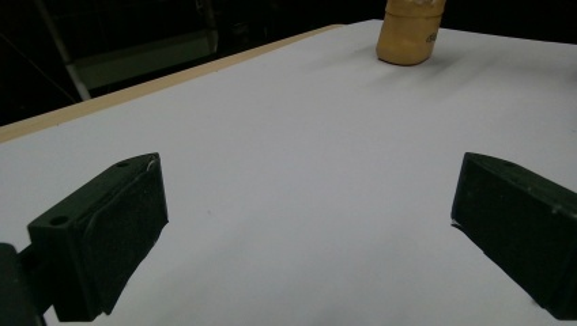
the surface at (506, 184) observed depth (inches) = 3
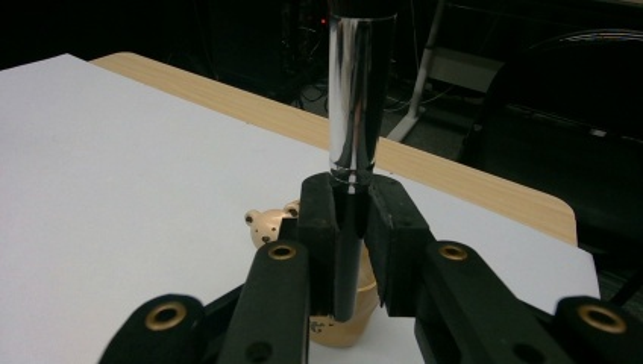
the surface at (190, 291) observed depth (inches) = 10
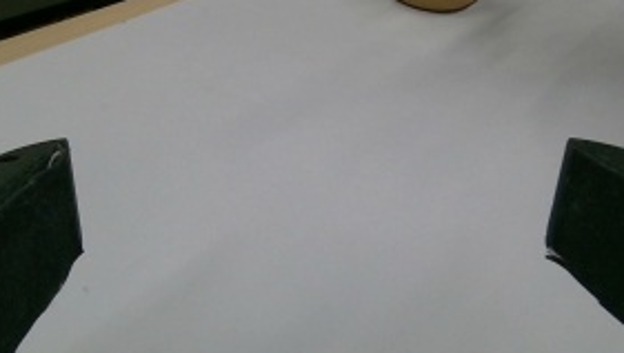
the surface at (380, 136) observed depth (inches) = 10
